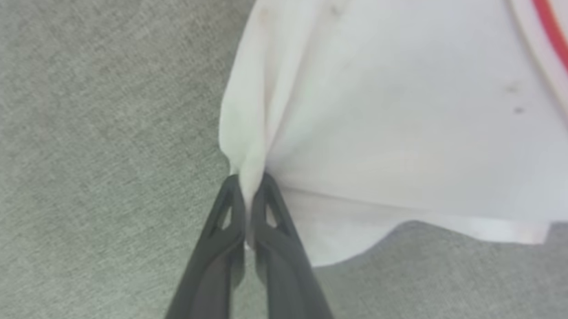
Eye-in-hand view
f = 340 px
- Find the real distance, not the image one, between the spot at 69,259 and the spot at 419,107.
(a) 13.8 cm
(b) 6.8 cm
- a
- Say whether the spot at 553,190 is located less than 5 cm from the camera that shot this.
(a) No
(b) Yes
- a
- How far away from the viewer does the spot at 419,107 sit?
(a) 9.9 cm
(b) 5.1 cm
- a
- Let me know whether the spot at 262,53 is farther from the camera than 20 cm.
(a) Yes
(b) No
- b
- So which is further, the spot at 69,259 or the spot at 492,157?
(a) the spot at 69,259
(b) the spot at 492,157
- a
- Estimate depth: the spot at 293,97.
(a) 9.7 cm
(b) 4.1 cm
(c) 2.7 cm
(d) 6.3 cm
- a
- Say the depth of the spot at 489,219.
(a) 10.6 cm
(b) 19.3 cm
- a
